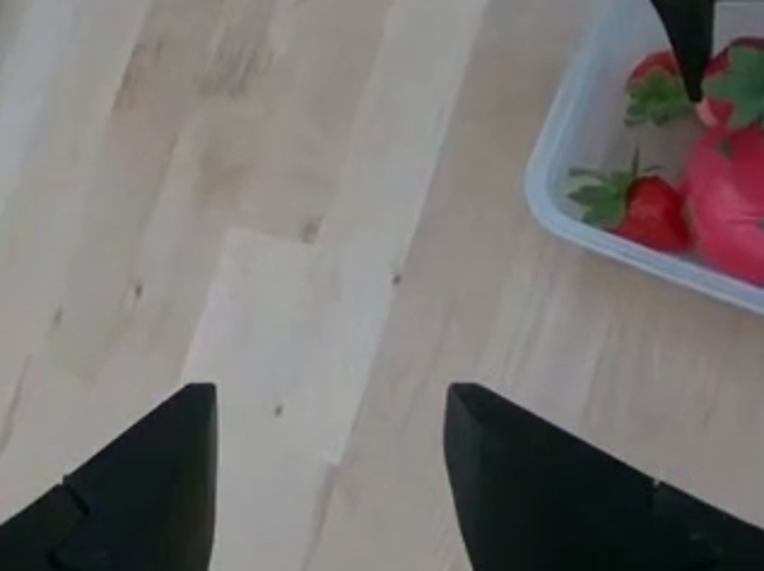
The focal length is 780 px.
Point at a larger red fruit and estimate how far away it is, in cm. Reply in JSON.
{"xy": [760, 198], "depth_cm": 27.7}
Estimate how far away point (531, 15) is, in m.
0.370
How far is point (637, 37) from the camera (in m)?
0.351
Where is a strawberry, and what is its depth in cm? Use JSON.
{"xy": [654, 87], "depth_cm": 33.2}
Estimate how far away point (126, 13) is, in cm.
45.0
